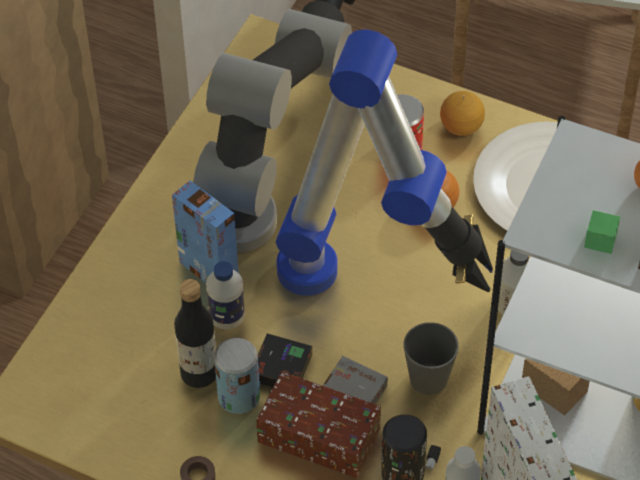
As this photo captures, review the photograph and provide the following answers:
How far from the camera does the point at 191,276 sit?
123.33 inches

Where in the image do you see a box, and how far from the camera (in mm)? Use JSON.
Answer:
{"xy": [203, 231], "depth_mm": 3004}

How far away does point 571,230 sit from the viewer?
257.1 cm

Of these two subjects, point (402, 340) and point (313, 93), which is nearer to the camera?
point (402, 340)

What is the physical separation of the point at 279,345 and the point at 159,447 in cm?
25.2

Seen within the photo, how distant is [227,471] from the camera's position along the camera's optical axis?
9.547 feet

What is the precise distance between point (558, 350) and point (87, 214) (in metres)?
1.677

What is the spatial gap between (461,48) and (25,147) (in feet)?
3.233

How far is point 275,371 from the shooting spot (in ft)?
9.802

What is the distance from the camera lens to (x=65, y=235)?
4121mm

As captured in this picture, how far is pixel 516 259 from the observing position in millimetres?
2974

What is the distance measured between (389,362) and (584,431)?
0.327 metres

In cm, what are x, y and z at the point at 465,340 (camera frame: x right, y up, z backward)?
(23.3, -16.1, -305.1)

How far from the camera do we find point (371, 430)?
288.9 centimetres

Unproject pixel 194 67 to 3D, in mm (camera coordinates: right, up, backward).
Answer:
(-270, 371, -4091)

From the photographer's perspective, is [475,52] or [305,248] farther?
[475,52]

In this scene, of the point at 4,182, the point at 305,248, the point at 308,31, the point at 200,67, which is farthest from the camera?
the point at 200,67

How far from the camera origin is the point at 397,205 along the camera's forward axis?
2752 millimetres
